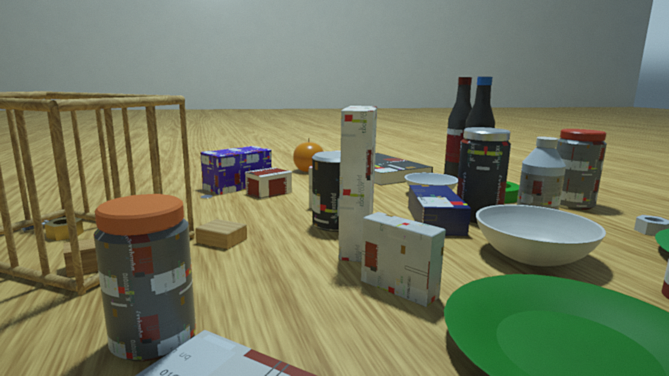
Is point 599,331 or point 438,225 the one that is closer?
point 599,331

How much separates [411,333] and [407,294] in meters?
0.060

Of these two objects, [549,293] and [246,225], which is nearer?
[549,293]

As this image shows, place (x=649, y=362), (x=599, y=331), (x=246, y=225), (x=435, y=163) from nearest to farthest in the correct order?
(x=649, y=362)
(x=599, y=331)
(x=246, y=225)
(x=435, y=163)

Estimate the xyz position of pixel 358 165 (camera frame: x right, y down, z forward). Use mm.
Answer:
(28, -26, 484)

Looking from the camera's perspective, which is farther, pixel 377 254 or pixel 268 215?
pixel 268 215

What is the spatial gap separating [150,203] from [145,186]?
593 mm

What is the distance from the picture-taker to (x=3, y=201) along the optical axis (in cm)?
43.8

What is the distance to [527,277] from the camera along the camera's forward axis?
1.432ft

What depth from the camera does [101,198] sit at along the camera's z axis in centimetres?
77.2

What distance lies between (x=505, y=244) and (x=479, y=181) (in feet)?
0.551

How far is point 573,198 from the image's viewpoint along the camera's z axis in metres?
0.737

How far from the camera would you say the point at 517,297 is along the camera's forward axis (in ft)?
1.358

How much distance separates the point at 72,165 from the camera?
3.447 feet

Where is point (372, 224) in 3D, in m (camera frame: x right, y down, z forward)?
(0.040, 0.038, 0.438)

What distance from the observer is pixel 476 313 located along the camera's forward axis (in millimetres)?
381

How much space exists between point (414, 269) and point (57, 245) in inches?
18.38

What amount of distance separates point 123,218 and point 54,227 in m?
0.352

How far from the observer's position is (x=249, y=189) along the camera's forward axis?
803mm

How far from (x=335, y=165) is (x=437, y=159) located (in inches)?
27.86

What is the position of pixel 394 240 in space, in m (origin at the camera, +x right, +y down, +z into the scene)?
(0.061, 0.053, 0.423)

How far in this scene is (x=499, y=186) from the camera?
25.37 inches

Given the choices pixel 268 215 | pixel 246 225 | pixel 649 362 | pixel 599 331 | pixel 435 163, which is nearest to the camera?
pixel 649 362
